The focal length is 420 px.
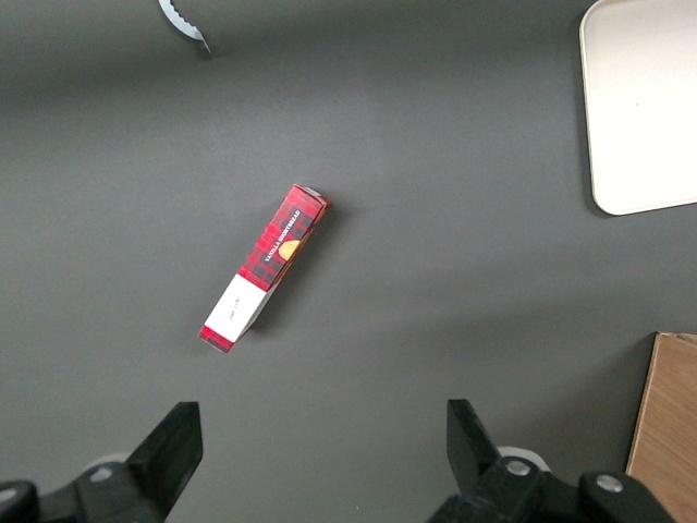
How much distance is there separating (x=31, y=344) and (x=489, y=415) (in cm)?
64.7

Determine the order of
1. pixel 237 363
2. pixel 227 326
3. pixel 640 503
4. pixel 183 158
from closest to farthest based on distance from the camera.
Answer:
pixel 640 503 → pixel 227 326 → pixel 183 158 → pixel 237 363

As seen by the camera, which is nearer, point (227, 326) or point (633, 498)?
point (633, 498)

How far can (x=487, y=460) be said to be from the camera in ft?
0.344

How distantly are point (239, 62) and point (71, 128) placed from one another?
0.229 meters

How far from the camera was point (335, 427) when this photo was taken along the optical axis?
23.41 inches

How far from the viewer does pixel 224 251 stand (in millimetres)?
554

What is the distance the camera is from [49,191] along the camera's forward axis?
544mm

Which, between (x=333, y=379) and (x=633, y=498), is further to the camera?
(x=333, y=379)

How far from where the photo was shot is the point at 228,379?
0.584 meters

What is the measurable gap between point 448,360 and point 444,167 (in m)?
0.257

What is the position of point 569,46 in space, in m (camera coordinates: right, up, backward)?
(0.265, 0.269, -0.510)

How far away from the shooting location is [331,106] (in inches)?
20.60

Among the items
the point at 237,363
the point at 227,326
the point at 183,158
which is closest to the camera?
the point at 227,326

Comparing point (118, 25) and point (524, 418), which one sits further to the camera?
point (524, 418)

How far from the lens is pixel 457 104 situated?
0.522 m

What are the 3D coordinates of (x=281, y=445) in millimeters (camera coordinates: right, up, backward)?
(-100, -254, -601)

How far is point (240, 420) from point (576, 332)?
1.572ft

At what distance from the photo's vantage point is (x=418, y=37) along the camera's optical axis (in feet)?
1.667

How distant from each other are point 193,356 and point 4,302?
9.18 inches

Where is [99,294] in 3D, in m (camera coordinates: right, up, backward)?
(-0.339, -0.037, -0.565)

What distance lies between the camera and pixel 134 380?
0.586m

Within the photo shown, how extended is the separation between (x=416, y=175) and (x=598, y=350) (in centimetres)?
34.2
